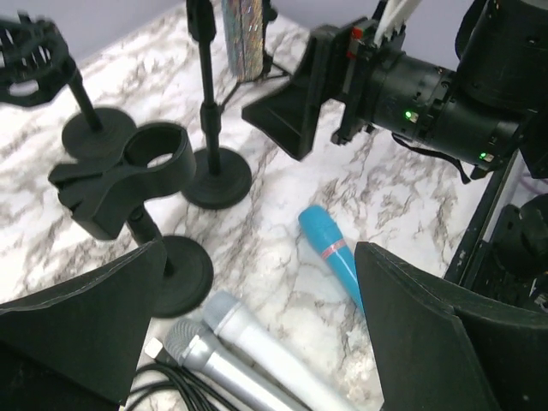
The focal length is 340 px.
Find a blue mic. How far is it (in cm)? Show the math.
Position in the image: (322, 231)
Edges: (328, 264), (349, 250)
Size in the image = √((349 - 328)² + (264 - 250)²) = 25 px
Physical size ≈ 3.4 cm
Depth = focal length · physical size / size in the image = 340 · 3.4 / 25 = 46.2 cm
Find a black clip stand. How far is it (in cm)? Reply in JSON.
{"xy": [38, 62], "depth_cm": 32.4}
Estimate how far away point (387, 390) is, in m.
0.110
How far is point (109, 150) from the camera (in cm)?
50.3
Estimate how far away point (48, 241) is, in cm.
44.1
